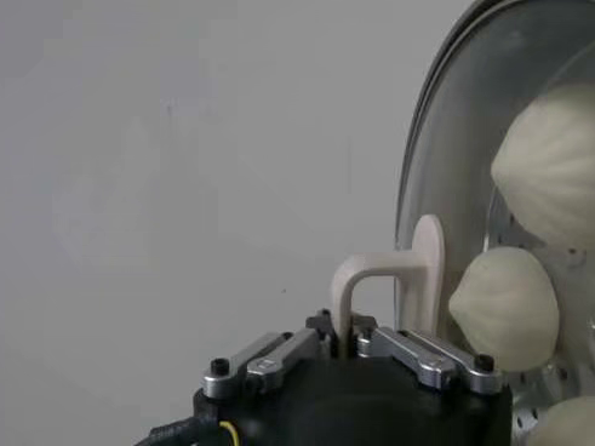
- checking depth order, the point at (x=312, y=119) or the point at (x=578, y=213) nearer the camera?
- the point at (x=578, y=213)
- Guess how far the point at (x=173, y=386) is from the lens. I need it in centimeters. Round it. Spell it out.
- fifty-three centimetres
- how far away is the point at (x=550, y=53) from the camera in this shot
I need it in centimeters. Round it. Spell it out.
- twenty centimetres
